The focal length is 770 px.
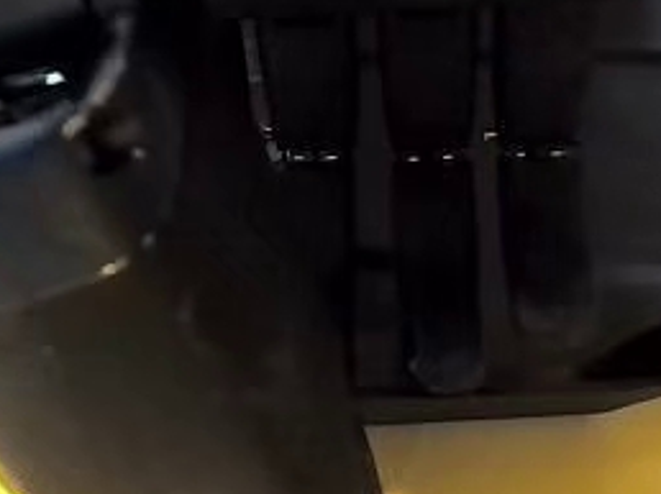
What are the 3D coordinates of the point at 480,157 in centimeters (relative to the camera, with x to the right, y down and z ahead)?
(2.5, -1.5, 12.7)

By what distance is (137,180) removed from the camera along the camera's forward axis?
0.168ft

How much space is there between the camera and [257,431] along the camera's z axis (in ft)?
0.220

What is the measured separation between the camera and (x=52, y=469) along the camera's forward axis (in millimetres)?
63

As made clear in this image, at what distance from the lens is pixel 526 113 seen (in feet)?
0.395

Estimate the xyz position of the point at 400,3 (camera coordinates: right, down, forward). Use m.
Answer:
(0.006, -0.021, 0.069)

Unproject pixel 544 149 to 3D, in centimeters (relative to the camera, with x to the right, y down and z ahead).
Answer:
(3.5, -1.6, 12.4)

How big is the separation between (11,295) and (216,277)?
0.046ft

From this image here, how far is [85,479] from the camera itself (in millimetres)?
65

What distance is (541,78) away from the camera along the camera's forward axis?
116 mm

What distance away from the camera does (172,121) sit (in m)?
0.054

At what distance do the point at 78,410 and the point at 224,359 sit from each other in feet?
0.038

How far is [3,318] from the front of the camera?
0.053 metres

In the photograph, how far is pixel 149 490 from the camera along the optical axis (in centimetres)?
6.6
